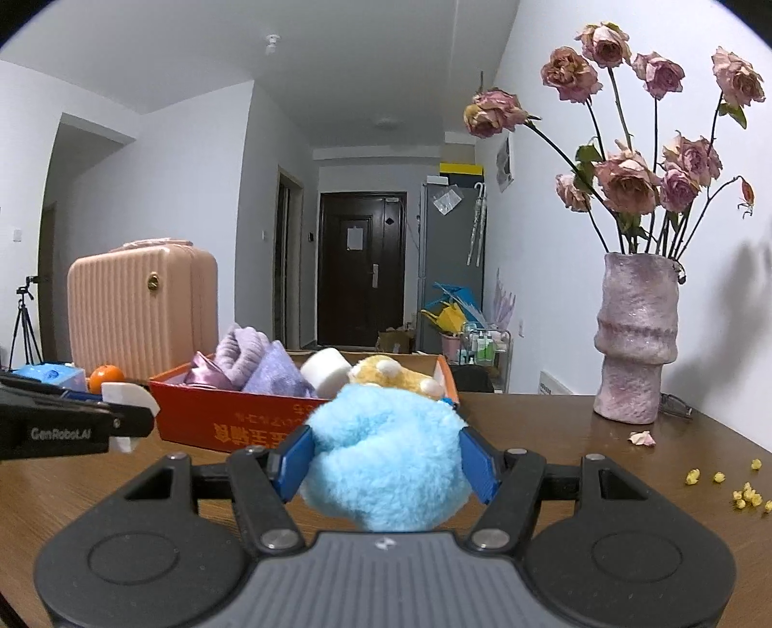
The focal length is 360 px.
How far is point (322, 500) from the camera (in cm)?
12.3
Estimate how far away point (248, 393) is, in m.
0.317
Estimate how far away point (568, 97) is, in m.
0.317
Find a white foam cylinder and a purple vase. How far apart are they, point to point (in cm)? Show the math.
White foam cylinder: at (325, 369), depth ≈ 38.0 cm
Purple vase: at (639, 308), depth ≈ 38.9 cm
Gap across the image ≈ 40.7 cm
Depth gap = 38.9 − 38.0 = 0.9 cm
Total distance = √(gap across the image² + depth gap²) = √(40.7² + 0.9²) = 40.7 cm
